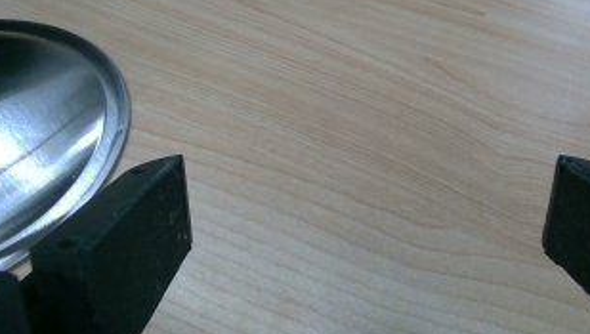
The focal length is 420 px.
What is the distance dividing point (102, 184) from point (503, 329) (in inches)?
6.30

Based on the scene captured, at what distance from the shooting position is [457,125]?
7.57 inches

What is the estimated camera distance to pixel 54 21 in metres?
0.223

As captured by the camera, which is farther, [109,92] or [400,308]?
[109,92]

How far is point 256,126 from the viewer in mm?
190

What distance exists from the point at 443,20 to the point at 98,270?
0.751ft

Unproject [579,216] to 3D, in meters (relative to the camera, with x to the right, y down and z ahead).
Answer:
(0.054, 0.009, 0.074)

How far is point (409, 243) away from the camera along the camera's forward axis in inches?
6.31

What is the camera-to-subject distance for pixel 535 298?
149 mm

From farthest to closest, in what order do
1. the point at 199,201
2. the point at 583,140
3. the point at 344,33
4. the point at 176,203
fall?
1. the point at 344,33
2. the point at 583,140
3. the point at 199,201
4. the point at 176,203

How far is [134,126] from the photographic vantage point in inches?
7.41

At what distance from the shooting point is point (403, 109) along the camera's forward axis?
0.197 metres

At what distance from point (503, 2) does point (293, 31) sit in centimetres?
13.7

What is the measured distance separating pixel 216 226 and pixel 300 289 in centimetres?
4.0

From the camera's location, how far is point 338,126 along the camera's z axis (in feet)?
0.625

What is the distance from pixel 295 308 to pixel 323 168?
0.059m

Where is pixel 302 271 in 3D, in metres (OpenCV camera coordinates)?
(0.003, 0.038, 0.154)

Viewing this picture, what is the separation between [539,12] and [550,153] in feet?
0.367

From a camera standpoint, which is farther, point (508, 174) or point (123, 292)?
point (508, 174)

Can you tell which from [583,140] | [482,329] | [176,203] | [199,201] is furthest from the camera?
[583,140]

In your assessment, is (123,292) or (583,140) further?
(583,140)

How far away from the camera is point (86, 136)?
0.182 meters

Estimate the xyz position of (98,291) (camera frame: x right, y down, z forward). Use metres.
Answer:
(-0.030, 0.019, 0.068)
